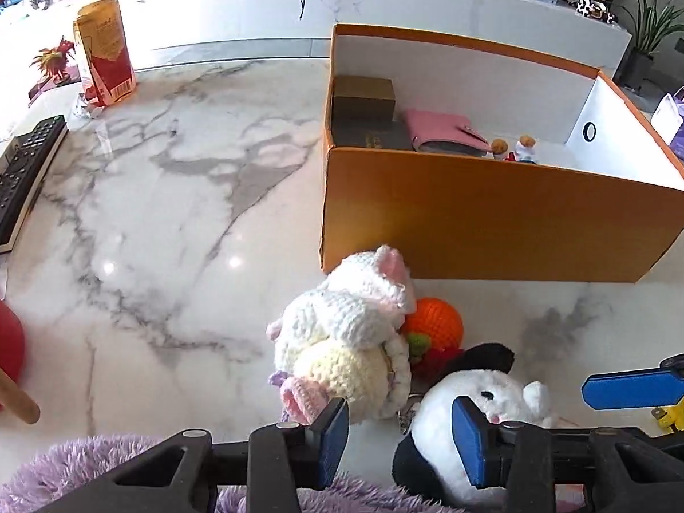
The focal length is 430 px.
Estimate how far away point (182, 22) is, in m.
1.223
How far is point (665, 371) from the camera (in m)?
0.173
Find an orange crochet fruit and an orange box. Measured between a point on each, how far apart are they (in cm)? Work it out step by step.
Orange crochet fruit: at (434, 319), depth ~ 25.9 cm
Orange box: at (606, 200), depth ~ 26.6 cm
Gap across the image ~ 14.6 cm
Depth gap = 26.6 - 25.9 = 0.7 cm
Straight-line distance = sqrt(gap across the image**2 + depth gap**2) = sqrt(14.6**2 + 0.7**2) = 14.6 cm
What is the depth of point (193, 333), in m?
0.264
